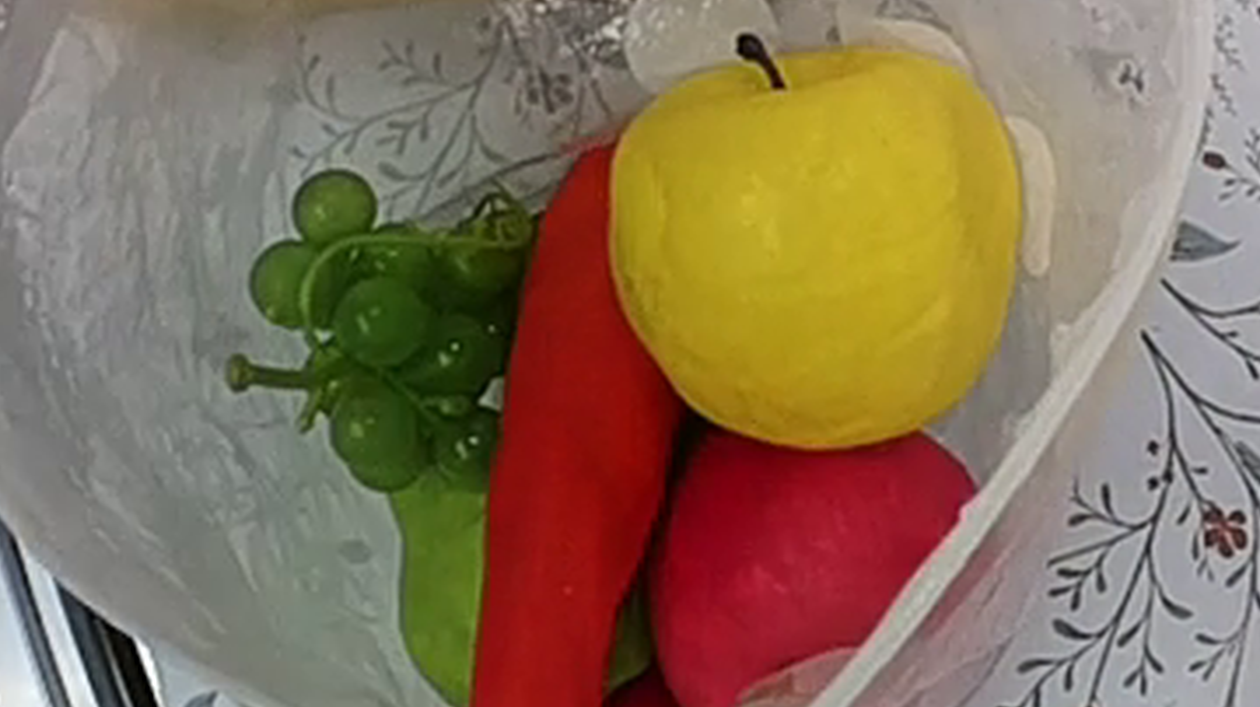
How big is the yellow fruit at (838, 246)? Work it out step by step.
Physical span ≈ 6.9 cm
Edge pixels: (614, 246), (1013, 246)
Span in pixels = 1013 - 614 = 399 px
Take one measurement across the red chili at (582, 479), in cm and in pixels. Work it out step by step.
Physical span ≈ 3.1 cm
Edge pixels: (496, 466), (662, 493)
Span in pixels = √((662 - 496)² + (493 - 466)²) = 168 px
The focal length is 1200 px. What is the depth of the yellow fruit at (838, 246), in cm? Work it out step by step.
Depth = focal length · physical span / span in pixels = 1200 · 6.9 / 399 = 20.8 cm
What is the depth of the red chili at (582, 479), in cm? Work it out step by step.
Depth = focal length · physical span / span in pixels = 1200 · 3.1 / 168 = 22.1 cm
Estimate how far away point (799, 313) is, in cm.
19.1
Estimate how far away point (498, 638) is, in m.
0.201
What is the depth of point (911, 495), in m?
0.210
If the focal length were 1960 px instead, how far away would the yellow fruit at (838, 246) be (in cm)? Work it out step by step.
Depth = focal length · physical span / span in pixels = 1960 · 6.9 / 399 = 33.9 cm
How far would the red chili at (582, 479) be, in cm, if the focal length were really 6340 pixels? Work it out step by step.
Depth = focal length · physical span / span in pixels = 6340 · 3.1 / 168 = 117.0 cm
